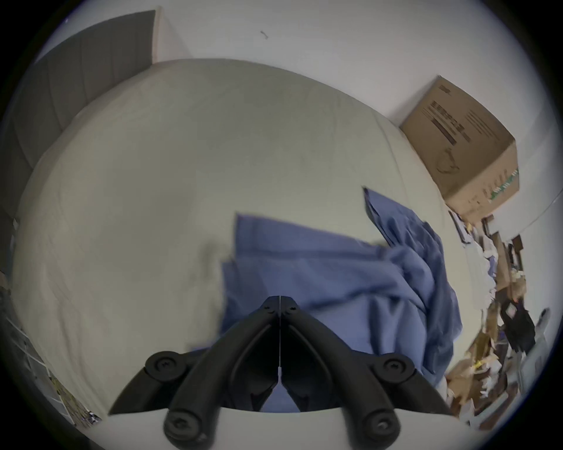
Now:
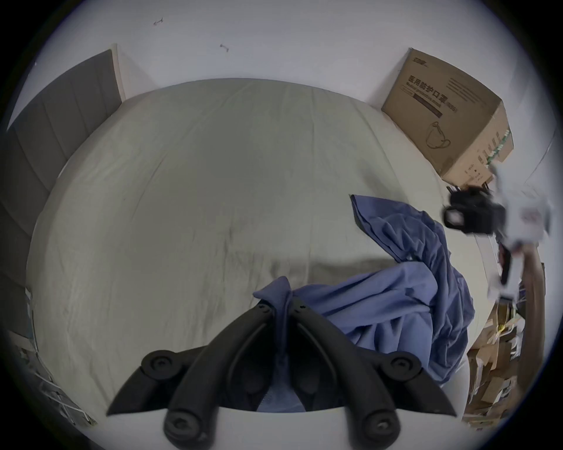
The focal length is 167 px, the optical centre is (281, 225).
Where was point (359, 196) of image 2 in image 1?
[372, 190]
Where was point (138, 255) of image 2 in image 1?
[141, 196]
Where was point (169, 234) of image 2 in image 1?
[180, 182]
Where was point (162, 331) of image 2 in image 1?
[147, 281]
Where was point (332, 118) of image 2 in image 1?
[353, 121]
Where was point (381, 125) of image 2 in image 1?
[396, 140]
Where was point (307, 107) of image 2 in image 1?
[331, 105]
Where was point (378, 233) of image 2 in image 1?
[384, 226]
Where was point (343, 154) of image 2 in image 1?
[360, 154]
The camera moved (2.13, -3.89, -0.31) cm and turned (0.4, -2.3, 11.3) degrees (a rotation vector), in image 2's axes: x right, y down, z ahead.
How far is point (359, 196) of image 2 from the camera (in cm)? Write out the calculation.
In image 1: (372, 190)
Lens distortion: too large to triangulate
Estimated depth ≈ 27.1 cm
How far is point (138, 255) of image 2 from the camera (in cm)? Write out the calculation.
In image 1: (141, 196)
Lens distortion: too large to triangulate
Estimated depth ≈ 16.2 cm
